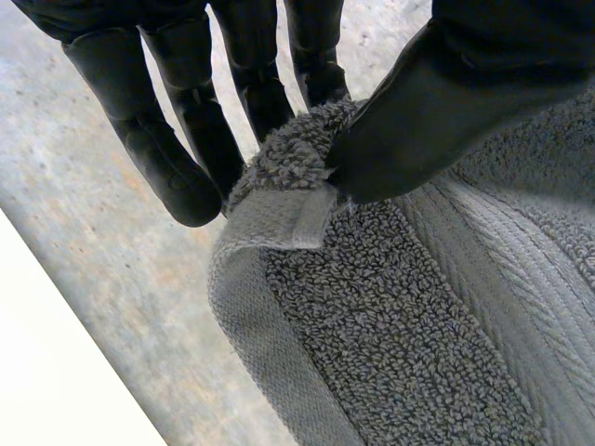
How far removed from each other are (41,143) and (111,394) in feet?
1.576

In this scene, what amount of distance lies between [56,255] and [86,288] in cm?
8.4

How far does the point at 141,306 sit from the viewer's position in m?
0.670

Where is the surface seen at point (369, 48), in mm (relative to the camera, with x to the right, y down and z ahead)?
(141, -353, 722)

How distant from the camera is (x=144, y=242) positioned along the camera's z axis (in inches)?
26.70

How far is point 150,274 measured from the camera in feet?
2.215

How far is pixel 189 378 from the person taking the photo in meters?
0.666

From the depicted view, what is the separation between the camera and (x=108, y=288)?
2.201 feet

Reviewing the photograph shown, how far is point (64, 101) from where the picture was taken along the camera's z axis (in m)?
0.689

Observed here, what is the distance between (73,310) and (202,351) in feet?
0.809

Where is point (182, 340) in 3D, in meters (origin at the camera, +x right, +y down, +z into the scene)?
(-0.213, 0.211, 0.669)

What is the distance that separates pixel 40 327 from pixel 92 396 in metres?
0.143

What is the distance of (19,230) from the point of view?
670 millimetres

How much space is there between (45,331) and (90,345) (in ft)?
0.258

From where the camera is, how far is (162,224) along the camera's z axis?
68.1cm

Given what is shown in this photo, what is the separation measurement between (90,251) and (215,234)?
0.233 meters

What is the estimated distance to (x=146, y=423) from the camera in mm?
643

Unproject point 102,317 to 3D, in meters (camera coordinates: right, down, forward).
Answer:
(-0.360, 0.168, 0.667)
